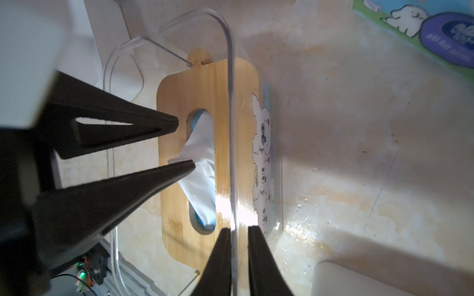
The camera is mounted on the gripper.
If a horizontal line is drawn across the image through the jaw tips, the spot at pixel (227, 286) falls below it.
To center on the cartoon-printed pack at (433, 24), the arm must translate right.
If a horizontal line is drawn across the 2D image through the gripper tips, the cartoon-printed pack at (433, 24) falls above it.
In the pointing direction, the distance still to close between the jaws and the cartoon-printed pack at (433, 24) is 56 millimeters.
